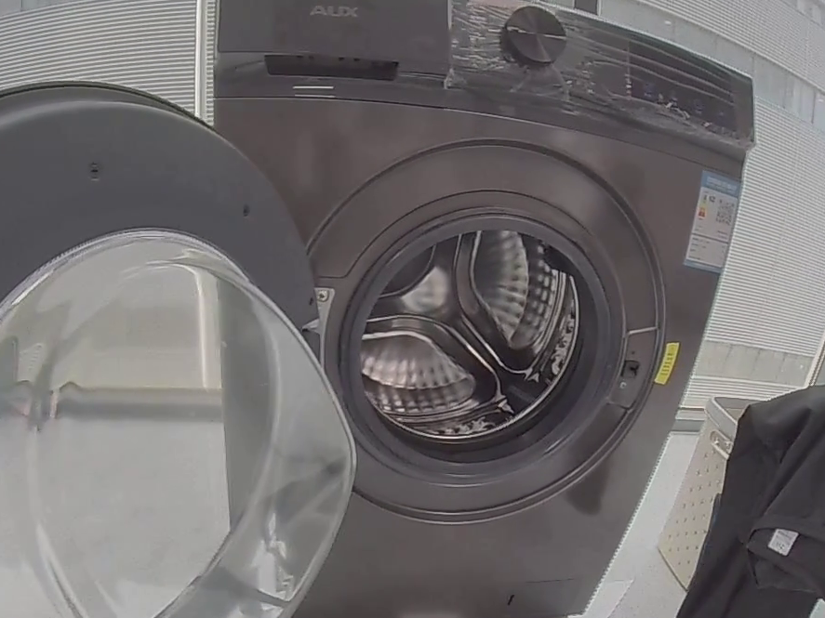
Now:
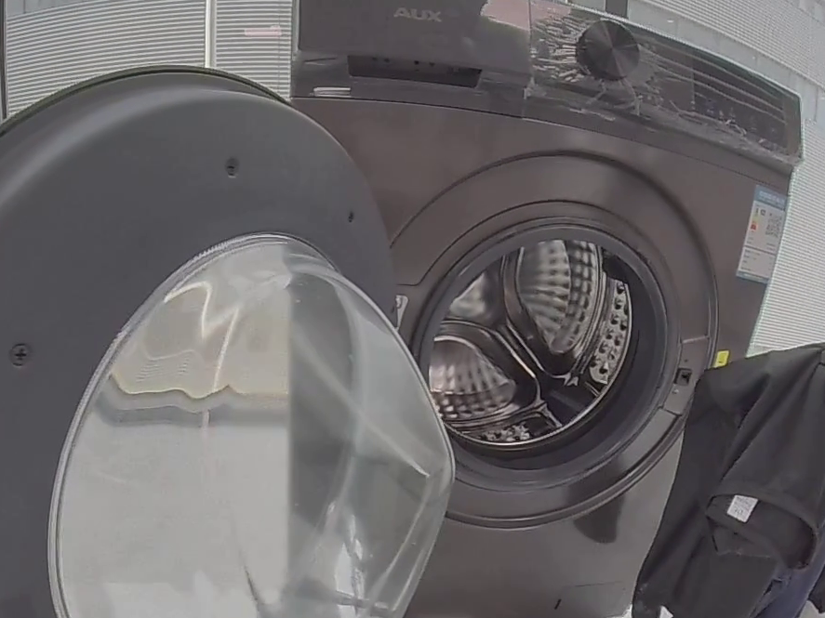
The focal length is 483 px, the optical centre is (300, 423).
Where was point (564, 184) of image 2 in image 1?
[493, 174]
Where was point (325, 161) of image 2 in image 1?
[211, 158]
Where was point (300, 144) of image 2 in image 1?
[179, 143]
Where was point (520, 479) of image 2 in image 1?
[472, 471]
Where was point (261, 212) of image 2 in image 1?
[136, 209]
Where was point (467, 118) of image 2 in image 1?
[388, 111]
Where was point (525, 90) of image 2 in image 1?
[445, 81]
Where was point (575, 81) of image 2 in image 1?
[499, 69]
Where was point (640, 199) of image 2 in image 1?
[575, 187]
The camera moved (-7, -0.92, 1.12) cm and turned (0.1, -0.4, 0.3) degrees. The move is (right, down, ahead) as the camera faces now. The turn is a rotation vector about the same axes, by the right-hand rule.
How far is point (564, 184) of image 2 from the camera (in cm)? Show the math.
Same point in image 1: (493, 174)
Lens distortion: too large to triangulate
Estimated depth: about 41.4 cm
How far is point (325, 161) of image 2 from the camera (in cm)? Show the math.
Same point in image 1: (211, 158)
Lens distortion: too large to triangulate
Estimated depth: about 26.9 cm
